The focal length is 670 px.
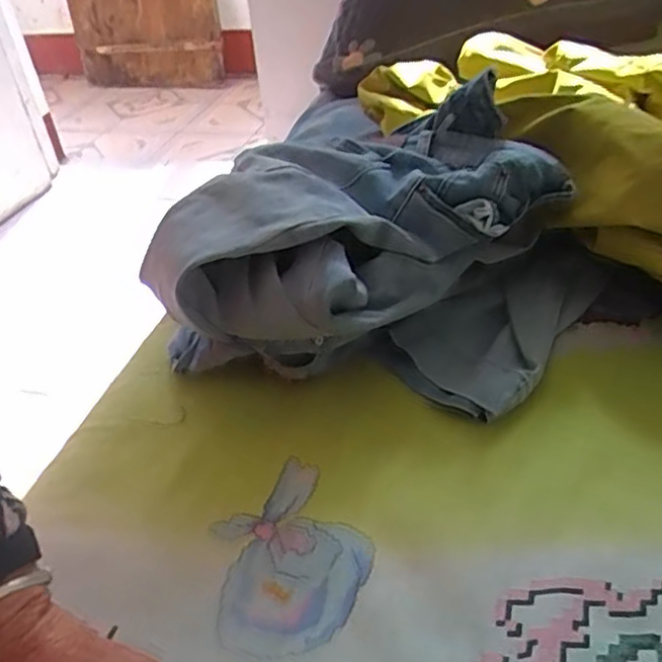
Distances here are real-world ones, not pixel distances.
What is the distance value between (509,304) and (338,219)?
0.717ft

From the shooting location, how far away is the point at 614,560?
43.8cm

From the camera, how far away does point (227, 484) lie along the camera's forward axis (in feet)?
1.69

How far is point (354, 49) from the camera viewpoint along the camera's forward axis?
1.07 meters

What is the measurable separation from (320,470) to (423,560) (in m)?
0.11

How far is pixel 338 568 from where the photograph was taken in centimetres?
45.4

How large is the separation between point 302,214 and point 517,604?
12.53 inches

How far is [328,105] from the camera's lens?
3.497ft

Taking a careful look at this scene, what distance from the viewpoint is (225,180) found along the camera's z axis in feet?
1.79

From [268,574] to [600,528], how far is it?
0.23 metres

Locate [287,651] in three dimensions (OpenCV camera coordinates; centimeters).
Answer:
(-2.7, 19.8, 41.3)

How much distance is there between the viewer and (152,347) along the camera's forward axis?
2.057 ft

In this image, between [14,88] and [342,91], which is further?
[14,88]

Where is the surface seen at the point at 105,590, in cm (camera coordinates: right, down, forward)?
(-14.8, 17.1, 43.9)

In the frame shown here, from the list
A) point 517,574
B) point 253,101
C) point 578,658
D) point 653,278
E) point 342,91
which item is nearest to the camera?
point 578,658

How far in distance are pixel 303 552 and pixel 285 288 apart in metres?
0.20

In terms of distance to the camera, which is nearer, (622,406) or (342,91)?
(622,406)

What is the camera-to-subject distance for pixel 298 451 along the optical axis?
21.12 inches

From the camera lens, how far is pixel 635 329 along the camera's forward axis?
24.20 inches

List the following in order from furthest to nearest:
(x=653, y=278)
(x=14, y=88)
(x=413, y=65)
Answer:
(x=14, y=88) > (x=413, y=65) > (x=653, y=278)

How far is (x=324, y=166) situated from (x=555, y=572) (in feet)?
1.28

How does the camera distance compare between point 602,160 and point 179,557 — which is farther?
point 602,160

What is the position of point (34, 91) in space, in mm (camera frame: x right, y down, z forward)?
(-989, -800, 2234)
